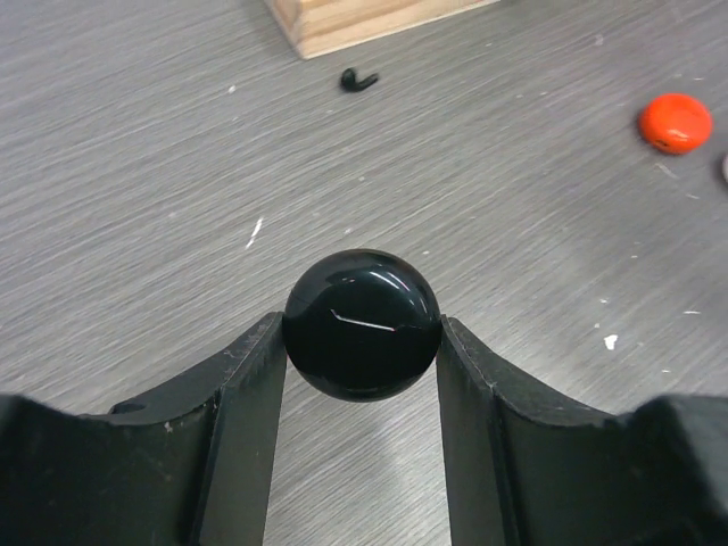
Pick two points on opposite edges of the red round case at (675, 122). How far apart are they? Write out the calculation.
Physical size ≈ 4.9 cm
Edges: (675, 93), (675, 155)
Size in pixels = 155 - 93 = 62 px
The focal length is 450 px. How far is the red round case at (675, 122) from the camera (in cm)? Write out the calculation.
Depth = focal length × physical size / size in pixels = 450 × 4.9 / 62 = 35.6 cm
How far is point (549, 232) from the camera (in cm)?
30.9
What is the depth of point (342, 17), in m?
0.329
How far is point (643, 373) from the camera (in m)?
0.277
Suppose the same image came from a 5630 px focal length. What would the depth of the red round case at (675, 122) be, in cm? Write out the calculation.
Depth = focal length × physical size / size in pixels = 5630 × 4.9 / 62 = 445.0 cm
